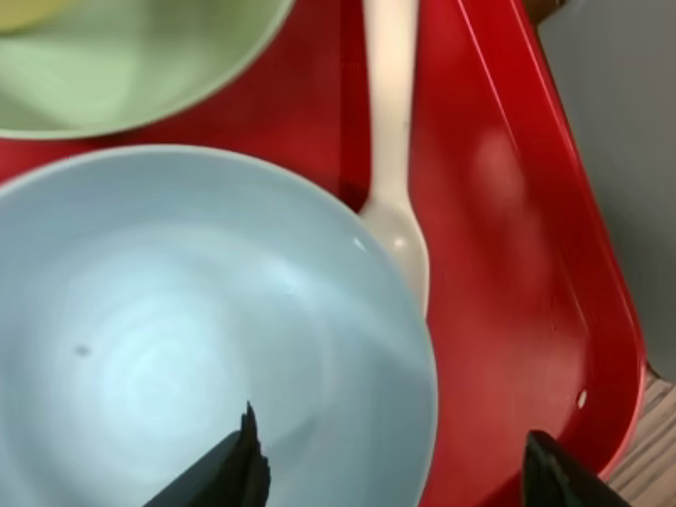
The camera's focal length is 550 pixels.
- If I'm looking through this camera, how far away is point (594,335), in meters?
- 0.211 m
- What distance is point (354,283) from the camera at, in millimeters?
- 147 mm
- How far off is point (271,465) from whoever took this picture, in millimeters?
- 166 mm
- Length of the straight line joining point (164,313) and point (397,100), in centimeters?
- 9.7 cm
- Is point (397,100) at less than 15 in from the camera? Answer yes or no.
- yes
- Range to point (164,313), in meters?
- 0.163 m
